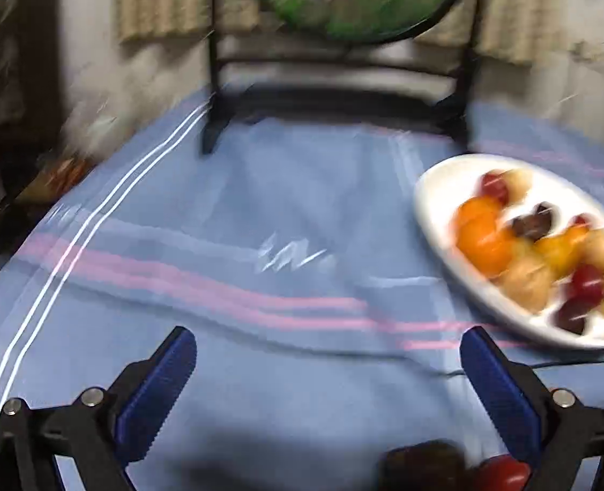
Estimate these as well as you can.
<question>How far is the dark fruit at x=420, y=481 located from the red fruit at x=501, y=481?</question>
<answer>4.3 cm</answer>
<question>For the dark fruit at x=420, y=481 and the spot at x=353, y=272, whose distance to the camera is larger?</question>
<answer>the spot at x=353, y=272</answer>
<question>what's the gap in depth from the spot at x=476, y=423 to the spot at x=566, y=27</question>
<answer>51.1 cm</answer>
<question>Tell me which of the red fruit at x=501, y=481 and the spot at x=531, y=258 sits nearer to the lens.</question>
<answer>the red fruit at x=501, y=481</answer>
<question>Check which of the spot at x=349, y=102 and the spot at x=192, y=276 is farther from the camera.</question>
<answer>the spot at x=349, y=102</answer>
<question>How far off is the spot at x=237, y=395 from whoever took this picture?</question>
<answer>16.8 cm</answer>
